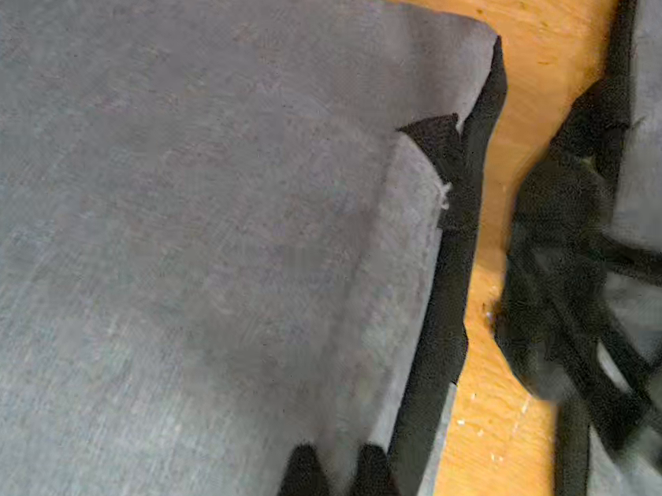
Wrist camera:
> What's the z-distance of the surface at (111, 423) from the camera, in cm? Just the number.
22.6
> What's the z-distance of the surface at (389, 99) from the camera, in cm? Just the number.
28.3
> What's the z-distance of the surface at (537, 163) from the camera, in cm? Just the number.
33.5
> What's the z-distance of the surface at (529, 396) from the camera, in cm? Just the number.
31.2
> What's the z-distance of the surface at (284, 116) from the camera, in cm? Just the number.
26.4
